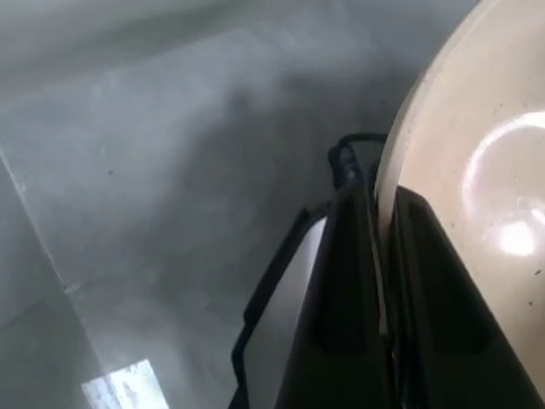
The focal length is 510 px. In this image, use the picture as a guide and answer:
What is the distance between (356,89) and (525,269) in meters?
0.49

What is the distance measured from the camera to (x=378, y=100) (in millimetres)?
626

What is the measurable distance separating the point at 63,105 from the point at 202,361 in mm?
376

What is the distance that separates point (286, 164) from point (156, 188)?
16.4 cm

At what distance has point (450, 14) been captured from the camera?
0.60 m

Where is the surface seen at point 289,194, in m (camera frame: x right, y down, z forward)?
(0.023, -0.013, 0.660)

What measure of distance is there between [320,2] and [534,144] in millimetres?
508

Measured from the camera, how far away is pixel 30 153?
0.65 metres

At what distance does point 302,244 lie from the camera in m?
0.44

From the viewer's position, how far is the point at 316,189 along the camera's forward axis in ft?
2.15

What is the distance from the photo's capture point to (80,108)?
2.092 ft

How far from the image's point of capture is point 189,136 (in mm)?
644

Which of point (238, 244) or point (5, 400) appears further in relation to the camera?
point (238, 244)

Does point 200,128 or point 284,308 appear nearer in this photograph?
point 284,308

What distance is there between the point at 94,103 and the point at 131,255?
0.19 m

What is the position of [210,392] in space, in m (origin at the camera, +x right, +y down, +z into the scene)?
(-0.089, 0.271, 0.737)

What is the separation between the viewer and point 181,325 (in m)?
0.71

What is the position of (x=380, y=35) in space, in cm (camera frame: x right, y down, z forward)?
(13.0, -20.4, 60.6)

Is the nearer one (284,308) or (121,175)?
(284,308)

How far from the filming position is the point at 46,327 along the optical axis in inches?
25.03

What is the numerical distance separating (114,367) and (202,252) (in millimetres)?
212
